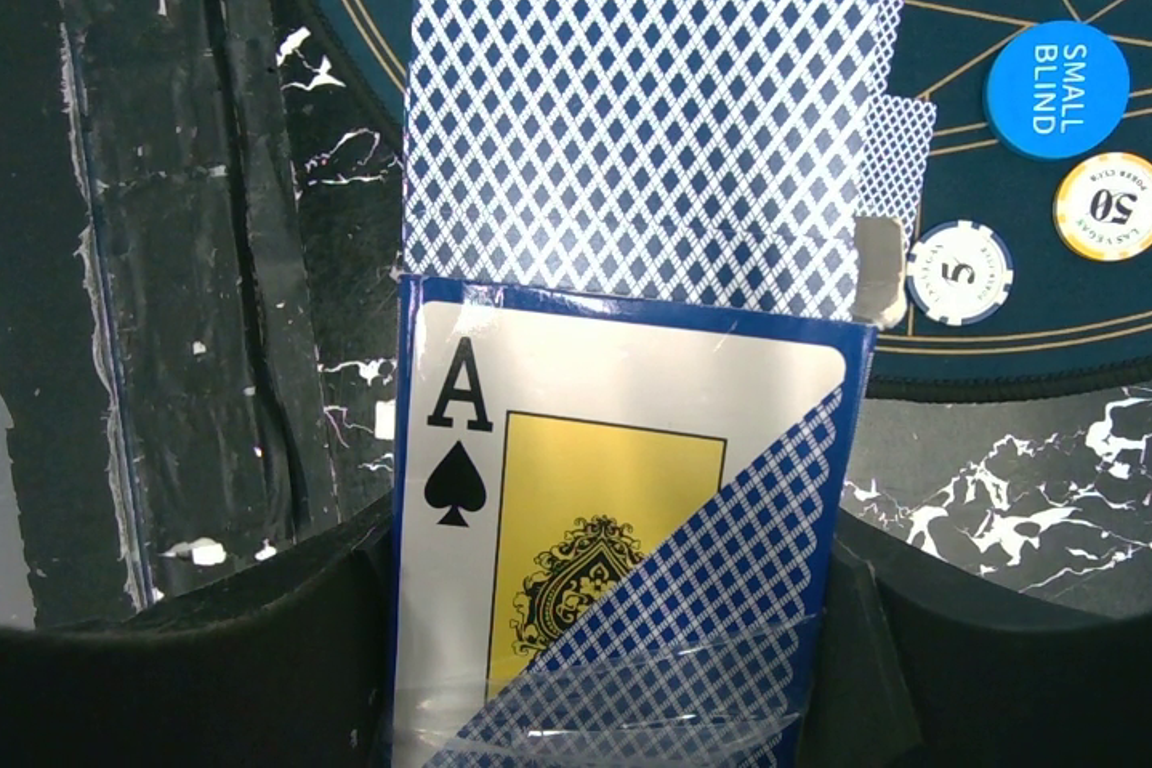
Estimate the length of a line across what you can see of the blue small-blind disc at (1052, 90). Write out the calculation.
Actual span: about 5.0 cm
Edge pixels: (986, 90), (1128, 90)
Span in pixels = 1128 - 986 = 142 px
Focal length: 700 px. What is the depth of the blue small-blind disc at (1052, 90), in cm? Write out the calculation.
Depth = focal length * actual span / span in pixels = 700 * 5.0 / 142 = 24.6 cm
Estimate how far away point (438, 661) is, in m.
0.102
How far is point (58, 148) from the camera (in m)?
0.302
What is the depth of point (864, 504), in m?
0.278
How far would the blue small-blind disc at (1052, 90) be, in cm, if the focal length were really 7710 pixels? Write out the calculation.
Depth = focal length * actual span / span in pixels = 7710 * 5.0 / 142 = 271.5 cm
